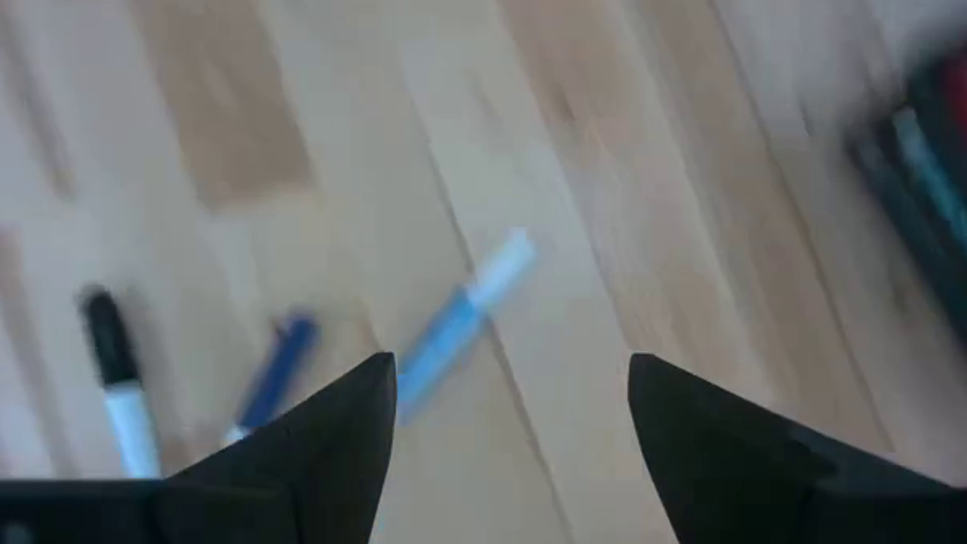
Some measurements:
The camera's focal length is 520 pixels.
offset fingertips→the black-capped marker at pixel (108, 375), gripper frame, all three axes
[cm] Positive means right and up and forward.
[-13.9, -4.3, 6.8]
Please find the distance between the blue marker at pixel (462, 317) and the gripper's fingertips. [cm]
8.5
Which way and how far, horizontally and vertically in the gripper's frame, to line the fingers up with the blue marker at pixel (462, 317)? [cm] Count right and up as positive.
[-1.1, -2.6]
